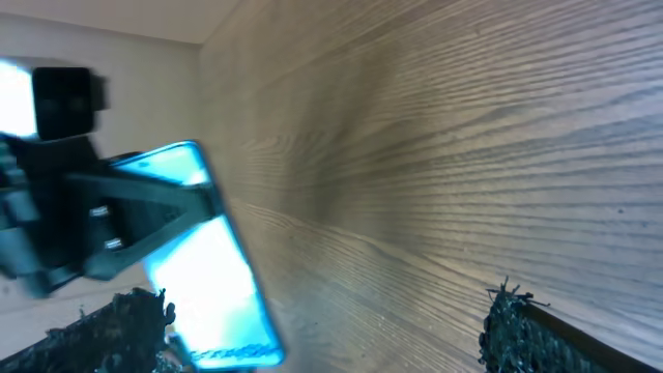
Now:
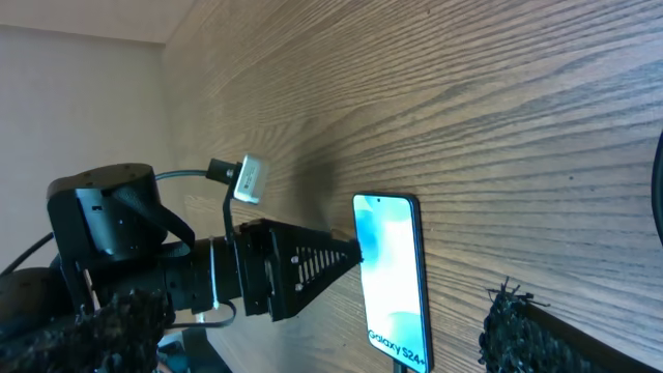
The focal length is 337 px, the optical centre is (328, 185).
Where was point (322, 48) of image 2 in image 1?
[363, 60]
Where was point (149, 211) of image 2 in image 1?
moved
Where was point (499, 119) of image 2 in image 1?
[546, 145]
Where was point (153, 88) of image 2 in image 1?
[188, 87]
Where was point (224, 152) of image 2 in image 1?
[254, 153]
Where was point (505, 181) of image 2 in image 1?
[547, 208]
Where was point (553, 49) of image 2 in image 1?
[610, 79]
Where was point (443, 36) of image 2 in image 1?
[492, 58]
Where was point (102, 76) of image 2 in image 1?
[141, 72]
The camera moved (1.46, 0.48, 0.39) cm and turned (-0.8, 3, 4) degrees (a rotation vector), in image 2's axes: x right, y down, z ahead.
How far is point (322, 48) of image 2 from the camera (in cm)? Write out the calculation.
In image 1: (363, 60)
Lens distortion: small
Without the rotation = (363, 60) rotated by (0.8, -3, -4) degrees = (336, 54)
Parallax in x = 336 − 322 = 14 px
Pixels from centre = 336 − 328 = 8 px
Depth = (focal length × move right − pixels from centre × move ahead) ÷ parallax = (337 × 1.46 − 8 × 0.39) ÷ 14 = (492.02 − 3.12) ÷ 14 = 488.9 ÷ 14 = 34.9 cm
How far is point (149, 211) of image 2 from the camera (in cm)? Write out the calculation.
In image 1: it moved, so can't triangulate
Depth ≈ 24.4 cm
